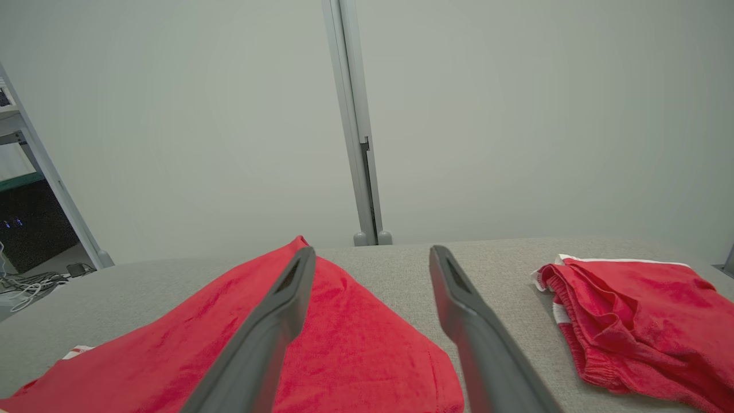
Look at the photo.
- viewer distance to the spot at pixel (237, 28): 649mm
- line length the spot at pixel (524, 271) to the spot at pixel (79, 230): 1347mm
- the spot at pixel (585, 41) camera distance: 562mm
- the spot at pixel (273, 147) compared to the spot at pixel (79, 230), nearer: The spot at pixel (273, 147)
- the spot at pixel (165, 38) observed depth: 678mm
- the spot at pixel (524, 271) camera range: 341mm
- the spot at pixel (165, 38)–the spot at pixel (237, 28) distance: 196mm
